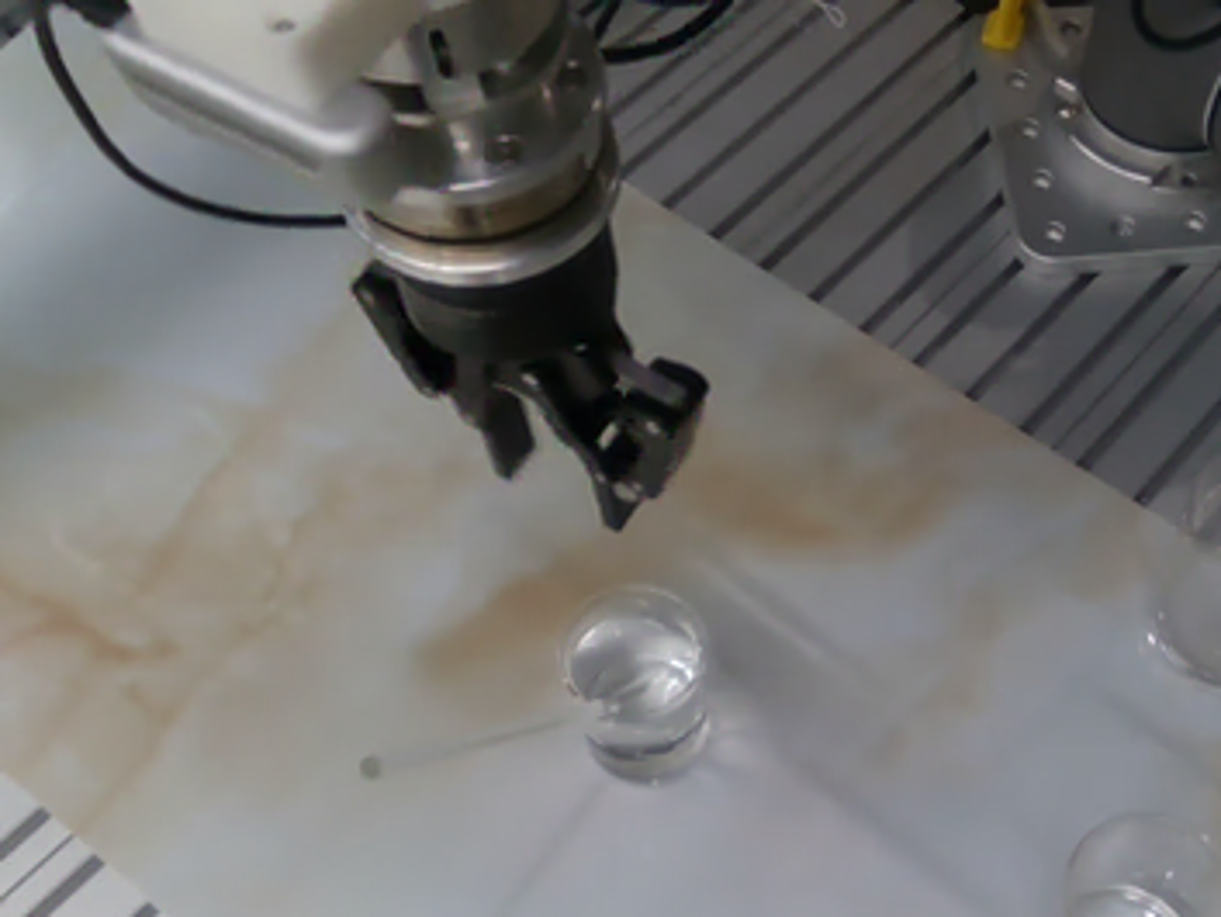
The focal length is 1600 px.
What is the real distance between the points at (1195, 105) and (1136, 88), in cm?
4.8
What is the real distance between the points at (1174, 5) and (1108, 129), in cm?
10.8
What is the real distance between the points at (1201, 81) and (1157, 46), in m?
0.036
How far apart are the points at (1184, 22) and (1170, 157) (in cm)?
10.0
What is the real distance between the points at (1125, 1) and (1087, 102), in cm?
9.2
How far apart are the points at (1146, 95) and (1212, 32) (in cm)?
6.4
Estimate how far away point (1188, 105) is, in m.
0.934
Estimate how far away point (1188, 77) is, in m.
0.923
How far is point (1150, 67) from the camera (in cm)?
94.1
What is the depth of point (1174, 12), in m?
0.908
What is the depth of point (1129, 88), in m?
0.966
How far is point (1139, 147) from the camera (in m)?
0.996
